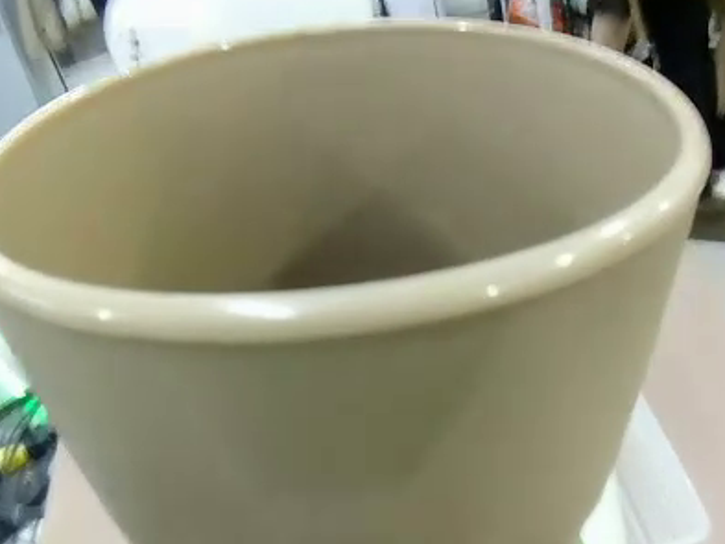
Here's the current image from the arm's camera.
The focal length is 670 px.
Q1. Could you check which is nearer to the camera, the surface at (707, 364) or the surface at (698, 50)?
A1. The surface at (707, 364).

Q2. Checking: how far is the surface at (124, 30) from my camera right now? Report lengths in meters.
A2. ~0.380 m.

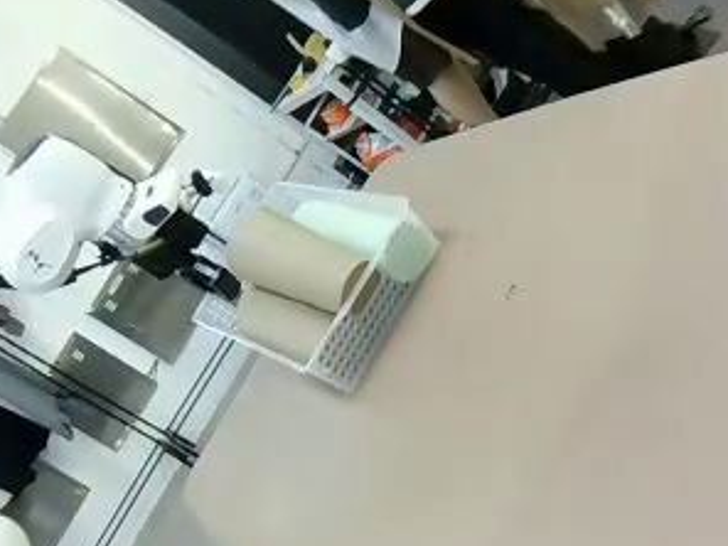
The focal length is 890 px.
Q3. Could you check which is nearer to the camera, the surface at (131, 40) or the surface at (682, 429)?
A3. The surface at (682, 429).

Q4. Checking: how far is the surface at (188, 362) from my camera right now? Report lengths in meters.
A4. ~4.246 m.

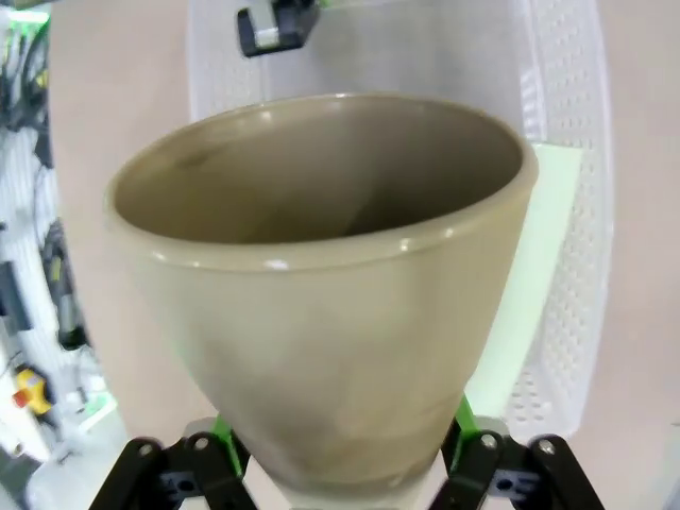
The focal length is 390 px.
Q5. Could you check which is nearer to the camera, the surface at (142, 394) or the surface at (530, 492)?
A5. The surface at (530, 492).

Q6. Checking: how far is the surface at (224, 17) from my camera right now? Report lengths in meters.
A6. ~0.231 m.

